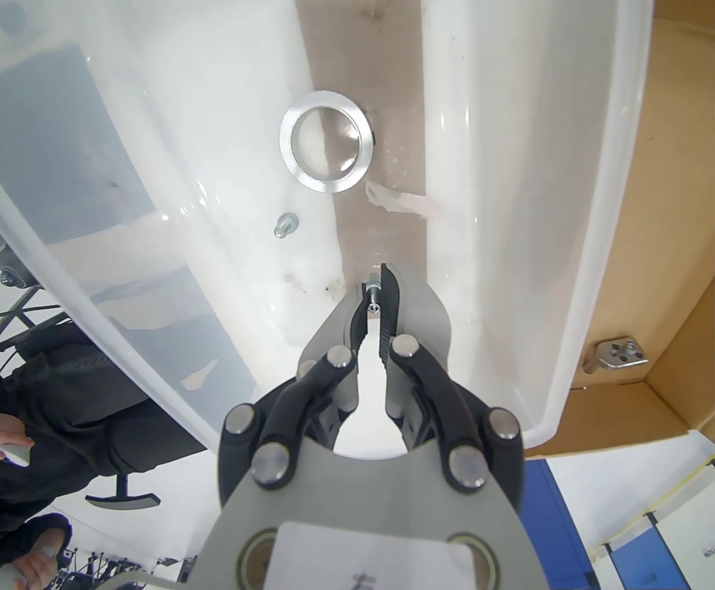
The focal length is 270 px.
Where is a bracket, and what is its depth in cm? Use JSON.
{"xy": [617, 353], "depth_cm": 23.4}
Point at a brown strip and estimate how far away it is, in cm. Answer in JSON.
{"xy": [363, 73], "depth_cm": 13.5}
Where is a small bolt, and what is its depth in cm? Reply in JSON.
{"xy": [373, 295], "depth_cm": 12.4}
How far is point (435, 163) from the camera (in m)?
0.160
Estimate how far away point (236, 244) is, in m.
0.184
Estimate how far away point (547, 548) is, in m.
0.693
